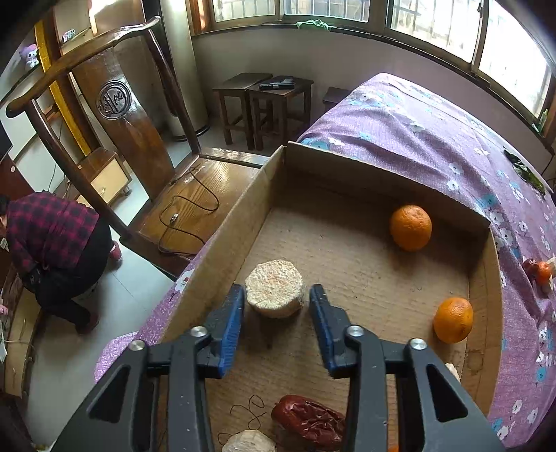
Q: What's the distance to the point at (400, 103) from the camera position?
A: Roughly 32.6 cm
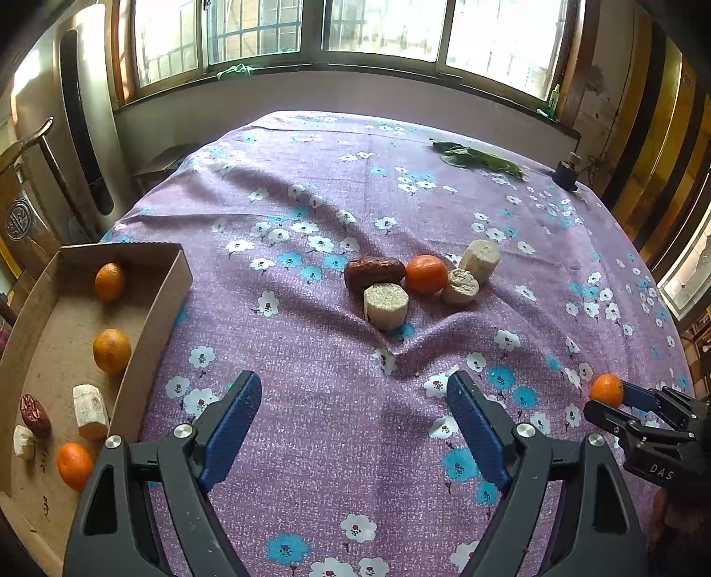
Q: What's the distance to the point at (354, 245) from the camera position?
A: Roughly 25.8 cm
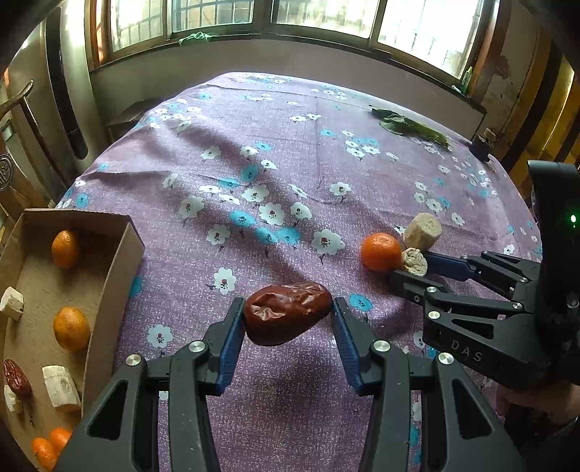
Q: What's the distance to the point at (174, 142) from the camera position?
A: Roughly 25.9 cm
